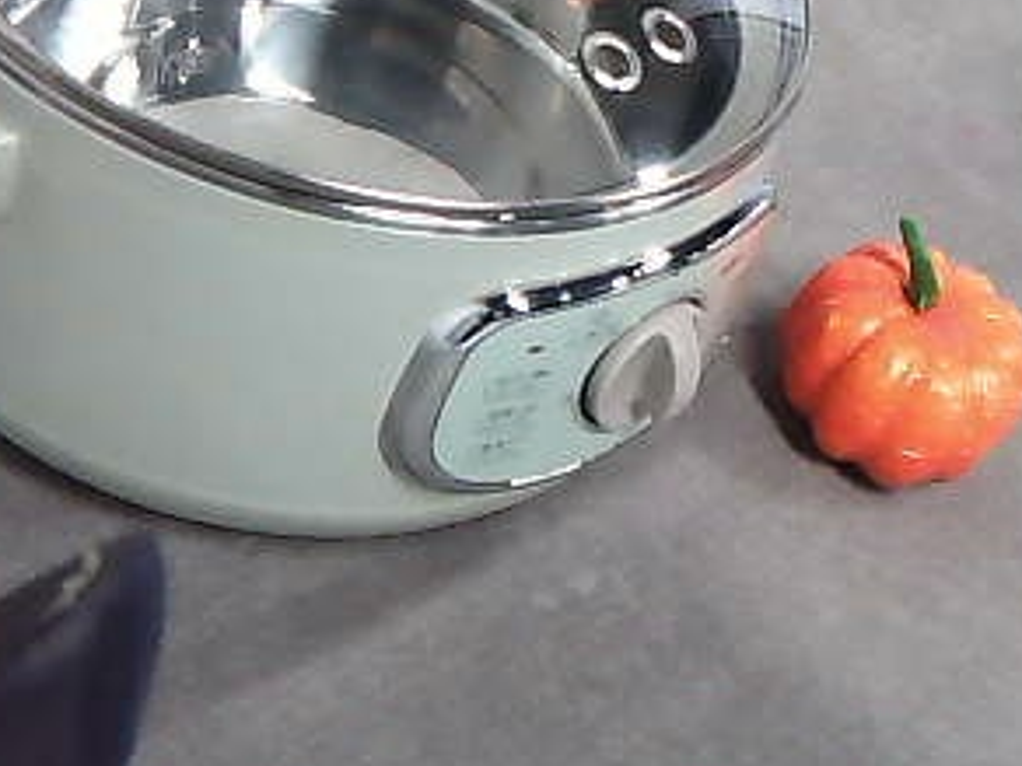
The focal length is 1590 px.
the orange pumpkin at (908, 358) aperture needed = 8 cm.
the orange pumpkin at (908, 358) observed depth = 49 cm.
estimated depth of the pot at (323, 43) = 52 cm.
